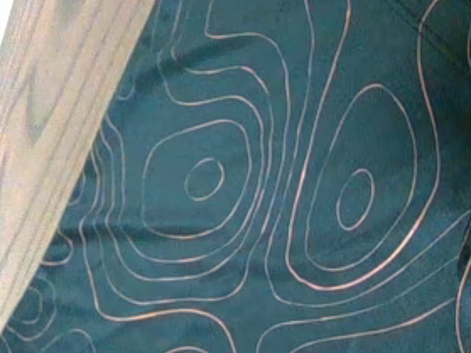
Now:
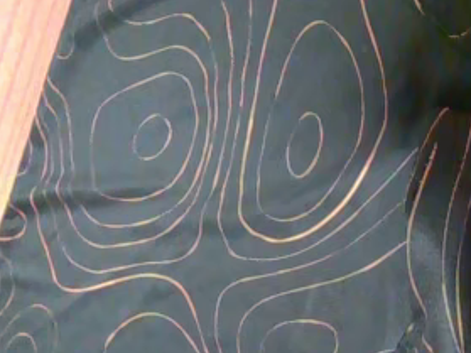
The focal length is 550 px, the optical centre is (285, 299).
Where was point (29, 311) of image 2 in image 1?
[68, 335]
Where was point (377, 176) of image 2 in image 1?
[425, 235]
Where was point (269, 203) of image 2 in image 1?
[317, 252]
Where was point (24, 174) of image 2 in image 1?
[75, 204]
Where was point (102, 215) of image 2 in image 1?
[149, 249]
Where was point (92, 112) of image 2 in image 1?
[146, 151]
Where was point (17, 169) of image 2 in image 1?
[69, 198]
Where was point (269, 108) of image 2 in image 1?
[322, 162]
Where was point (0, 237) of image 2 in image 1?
[46, 261]
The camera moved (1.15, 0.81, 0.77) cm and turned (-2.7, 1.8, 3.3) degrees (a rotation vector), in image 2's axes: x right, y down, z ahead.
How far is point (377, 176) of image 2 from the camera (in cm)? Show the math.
Same point in image 1: (425, 235)
Lens distortion: small
Without the rotation = (425, 235) rotated by (2.7, -1.8, -3.3) degrees = (403, 202)
Shift in x = 403 - 377 = 26 px
Pixels from centre = 403 - 285 = 118 px
Depth = (focal length × move right - pixels from centre × move ahead) / shift = (550 × 1.15 - 118 × 0.77) / 26 = (632.5 - 90.86) / 26 = 541.64 / 26 = 20.8 cm
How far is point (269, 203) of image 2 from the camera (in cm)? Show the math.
Same point in image 1: (317, 252)
Lens distortion: small
Without the rotation = (317, 252) rotated by (2.7, -1.8, -3.3) degrees = (296, 225)
Shift in x = 296 - 269 = 27 px
Pixels from centre = 296 - 285 = 11 px
Depth = (focal length × move right - pixels from centre × move ahead) / shift = (550 × 1.15 - 11 × 0.77) / 27 = (632.5 - 8.47) / 27 = 624.03 / 27 = 23.1 cm
